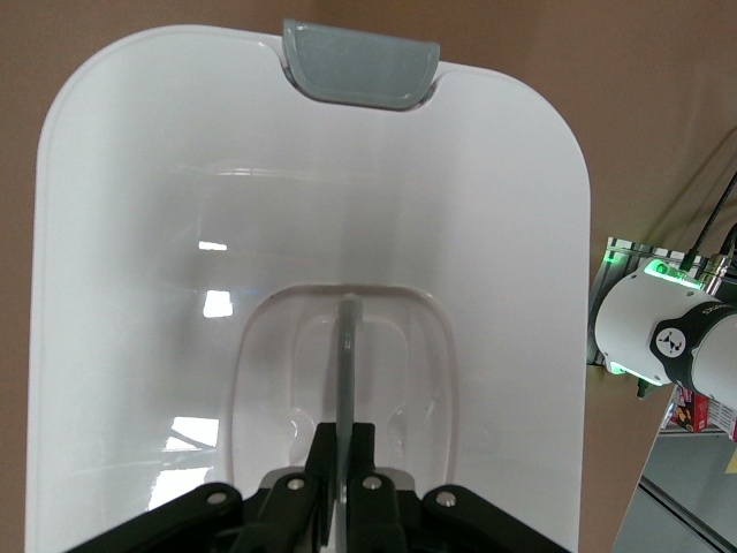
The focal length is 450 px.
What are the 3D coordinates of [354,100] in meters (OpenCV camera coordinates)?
(-0.007, -0.069, 0.170)

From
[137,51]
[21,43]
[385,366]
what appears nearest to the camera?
[137,51]

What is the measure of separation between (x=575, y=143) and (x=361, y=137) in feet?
0.287

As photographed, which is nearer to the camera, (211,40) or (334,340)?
(211,40)

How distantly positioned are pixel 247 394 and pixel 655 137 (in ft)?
2.013

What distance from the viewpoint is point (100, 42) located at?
339 mm

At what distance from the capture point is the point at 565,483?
19.5 cm

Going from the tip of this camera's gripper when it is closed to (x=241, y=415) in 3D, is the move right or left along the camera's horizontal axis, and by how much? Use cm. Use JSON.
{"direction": "left", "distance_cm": 4.5}

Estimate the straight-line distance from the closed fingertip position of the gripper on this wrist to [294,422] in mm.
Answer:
34

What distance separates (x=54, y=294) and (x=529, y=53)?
0.492 metres

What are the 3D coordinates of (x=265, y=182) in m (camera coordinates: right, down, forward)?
(-0.042, -0.039, 0.176)

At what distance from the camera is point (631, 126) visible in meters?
0.551

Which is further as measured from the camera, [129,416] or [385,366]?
[385,366]

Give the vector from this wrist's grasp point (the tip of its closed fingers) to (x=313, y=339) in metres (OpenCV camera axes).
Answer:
(-0.014, -0.038, 0.025)

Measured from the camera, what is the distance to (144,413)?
17.1 cm

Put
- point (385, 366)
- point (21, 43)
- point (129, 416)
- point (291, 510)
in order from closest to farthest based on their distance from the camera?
point (291, 510), point (129, 416), point (385, 366), point (21, 43)

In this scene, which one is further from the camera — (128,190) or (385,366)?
(385,366)

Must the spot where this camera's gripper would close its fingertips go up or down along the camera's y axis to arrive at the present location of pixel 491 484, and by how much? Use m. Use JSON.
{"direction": "down", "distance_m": 0.028}

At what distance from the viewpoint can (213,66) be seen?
15.4cm

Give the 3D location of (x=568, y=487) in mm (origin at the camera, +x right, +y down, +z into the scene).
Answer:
(86, 91, 195)

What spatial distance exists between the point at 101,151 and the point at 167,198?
0.084 feet

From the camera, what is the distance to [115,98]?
148 mm

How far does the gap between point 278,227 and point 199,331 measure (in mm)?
53

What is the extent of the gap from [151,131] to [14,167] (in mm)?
274

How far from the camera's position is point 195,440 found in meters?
0.180

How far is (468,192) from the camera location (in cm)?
18.8

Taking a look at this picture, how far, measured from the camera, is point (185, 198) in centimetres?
17.0
